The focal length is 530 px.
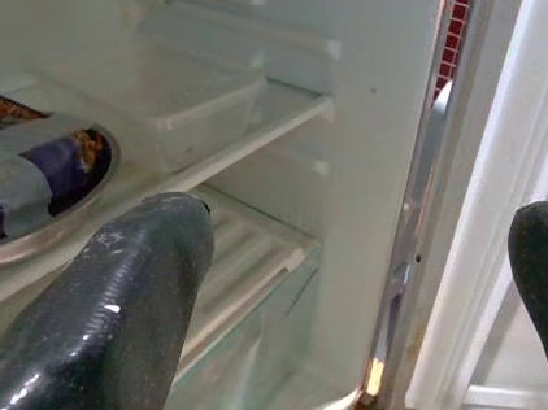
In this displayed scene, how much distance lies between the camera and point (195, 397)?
505 millimetres

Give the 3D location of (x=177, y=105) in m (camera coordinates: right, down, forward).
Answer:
(-0.067, -0.069, 0.375)

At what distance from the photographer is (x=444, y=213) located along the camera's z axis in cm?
50.0

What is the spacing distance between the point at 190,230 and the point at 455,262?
47.5 centimetres

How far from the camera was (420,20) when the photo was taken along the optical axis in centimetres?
42.2

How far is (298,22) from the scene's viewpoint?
0.487m

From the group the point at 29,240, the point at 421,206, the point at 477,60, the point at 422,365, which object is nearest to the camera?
the point at 29,240

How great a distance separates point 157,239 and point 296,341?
62.3 cm

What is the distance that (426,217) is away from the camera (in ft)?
1.698

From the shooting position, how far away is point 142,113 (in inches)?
14.14

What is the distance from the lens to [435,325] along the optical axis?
0.574 metres

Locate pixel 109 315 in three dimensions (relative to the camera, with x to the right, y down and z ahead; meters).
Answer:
(-0.019, 0.013, 0.064)

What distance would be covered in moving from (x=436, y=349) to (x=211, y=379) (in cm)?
24.8

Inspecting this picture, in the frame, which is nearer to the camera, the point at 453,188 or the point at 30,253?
the point at 30,253

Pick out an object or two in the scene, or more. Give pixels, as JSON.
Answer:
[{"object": "clear plastic container", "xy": [173, 95]}]

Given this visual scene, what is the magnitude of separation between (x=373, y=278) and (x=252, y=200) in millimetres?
172

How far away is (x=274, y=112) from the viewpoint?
0.484m

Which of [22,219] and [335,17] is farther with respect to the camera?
[335,17]
